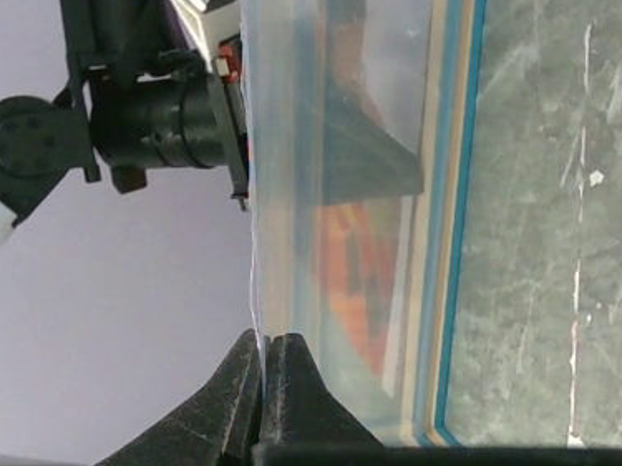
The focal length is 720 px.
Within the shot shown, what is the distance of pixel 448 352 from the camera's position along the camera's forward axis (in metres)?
0.438

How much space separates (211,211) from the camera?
79.0 cm

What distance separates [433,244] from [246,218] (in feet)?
1.328

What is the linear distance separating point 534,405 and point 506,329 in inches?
1.63

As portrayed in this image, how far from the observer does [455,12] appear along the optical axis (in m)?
0.385

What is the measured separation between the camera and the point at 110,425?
0.805 metres

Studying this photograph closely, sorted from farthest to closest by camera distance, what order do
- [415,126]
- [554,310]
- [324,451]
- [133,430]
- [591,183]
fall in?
[133,430]
[415,126]
[554,310]
[591,183]
[324,451]

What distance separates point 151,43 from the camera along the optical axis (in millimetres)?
438

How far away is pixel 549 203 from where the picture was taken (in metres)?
0.333

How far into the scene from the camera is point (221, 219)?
796 millimetres

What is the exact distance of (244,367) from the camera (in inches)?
4.57

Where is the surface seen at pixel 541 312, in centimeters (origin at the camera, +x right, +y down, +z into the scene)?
(11.1, 3.8, 34.6)

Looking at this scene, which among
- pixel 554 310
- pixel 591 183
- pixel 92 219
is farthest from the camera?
pixel 92 219

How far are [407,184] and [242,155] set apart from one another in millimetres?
97

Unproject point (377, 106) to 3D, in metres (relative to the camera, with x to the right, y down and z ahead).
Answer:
(0.038, -0.071, 0.411)

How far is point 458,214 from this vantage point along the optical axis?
0.409 metres

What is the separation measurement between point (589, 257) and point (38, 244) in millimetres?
588

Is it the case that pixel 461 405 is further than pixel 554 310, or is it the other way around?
pixel 461 405

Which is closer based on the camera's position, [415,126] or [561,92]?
[561,92]

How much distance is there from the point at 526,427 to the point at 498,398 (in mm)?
27

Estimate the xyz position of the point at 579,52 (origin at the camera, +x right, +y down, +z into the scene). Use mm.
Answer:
(113, -76, 306)

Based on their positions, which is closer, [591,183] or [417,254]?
[591,183]

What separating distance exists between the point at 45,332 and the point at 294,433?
28.86 inches
